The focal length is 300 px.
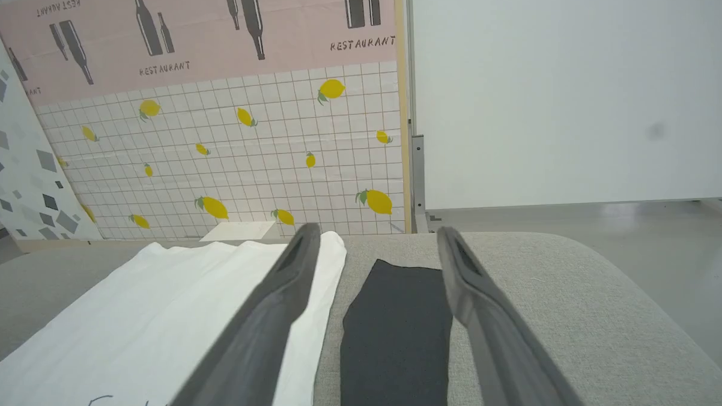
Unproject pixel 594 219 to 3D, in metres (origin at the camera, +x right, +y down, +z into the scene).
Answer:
(0.836, 0.059, 1.027)

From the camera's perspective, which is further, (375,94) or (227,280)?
(375,94)

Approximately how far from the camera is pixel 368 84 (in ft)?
2.55

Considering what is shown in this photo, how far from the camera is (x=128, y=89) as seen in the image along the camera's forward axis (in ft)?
2.87

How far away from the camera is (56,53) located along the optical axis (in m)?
0.85

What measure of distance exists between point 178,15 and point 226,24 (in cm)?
13.3

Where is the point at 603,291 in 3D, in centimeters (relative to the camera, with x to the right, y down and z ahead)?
(27.7, 10.1, 32.4)

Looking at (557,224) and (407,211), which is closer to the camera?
(407,211)

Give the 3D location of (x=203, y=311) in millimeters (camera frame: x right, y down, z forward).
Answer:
(-178, 123, 334)

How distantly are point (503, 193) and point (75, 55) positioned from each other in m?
1.42

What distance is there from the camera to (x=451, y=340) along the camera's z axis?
279 mm

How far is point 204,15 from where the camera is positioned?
758 millimetres

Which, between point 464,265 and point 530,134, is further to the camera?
point 530,134

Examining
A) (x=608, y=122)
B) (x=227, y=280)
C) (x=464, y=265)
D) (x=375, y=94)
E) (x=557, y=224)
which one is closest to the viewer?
(x=464, y=265)

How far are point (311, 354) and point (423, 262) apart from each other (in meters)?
0.19

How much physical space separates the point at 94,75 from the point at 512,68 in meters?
1.25

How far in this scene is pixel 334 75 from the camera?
30.70 inches

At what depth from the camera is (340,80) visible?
2.569ft

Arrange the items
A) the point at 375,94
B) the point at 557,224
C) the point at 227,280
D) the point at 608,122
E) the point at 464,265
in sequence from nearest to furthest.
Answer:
1. the point at 464,265
2. the point at 227,280
3. the point at 375,94
4. the point at 608,122
5. the point at 557,224

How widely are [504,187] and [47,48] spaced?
1.50 meters

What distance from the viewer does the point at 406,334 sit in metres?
0.28

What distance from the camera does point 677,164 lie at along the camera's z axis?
35.53 inches

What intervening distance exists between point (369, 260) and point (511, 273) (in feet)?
0.59
